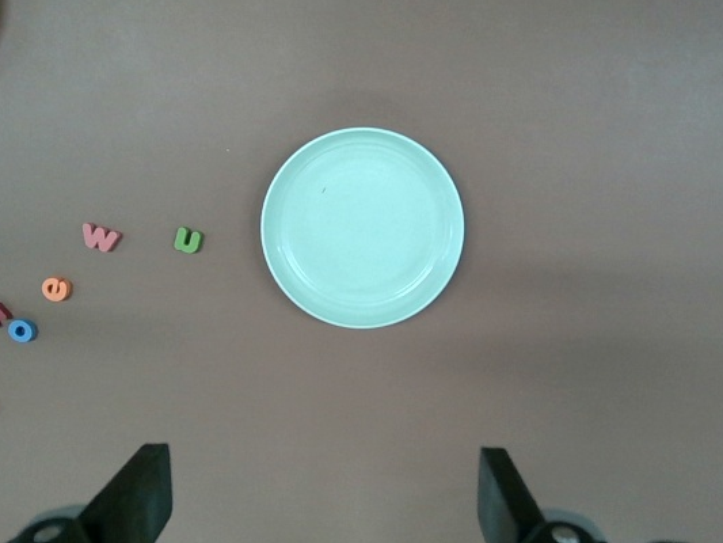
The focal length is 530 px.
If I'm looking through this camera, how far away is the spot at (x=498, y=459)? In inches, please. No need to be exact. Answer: Roughly 5 in from the viewpoint.
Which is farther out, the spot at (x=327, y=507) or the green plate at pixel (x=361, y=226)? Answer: The farther one is the spot at (x=327, y=507).
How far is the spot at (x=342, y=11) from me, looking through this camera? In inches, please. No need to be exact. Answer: Estimated at 19 in.
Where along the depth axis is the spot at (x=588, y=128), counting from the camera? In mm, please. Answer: 514 mm, roughly.
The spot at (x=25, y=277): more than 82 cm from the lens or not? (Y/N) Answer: N
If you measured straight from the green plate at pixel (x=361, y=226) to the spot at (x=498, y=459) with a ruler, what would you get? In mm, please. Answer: It comes to 411 mm.
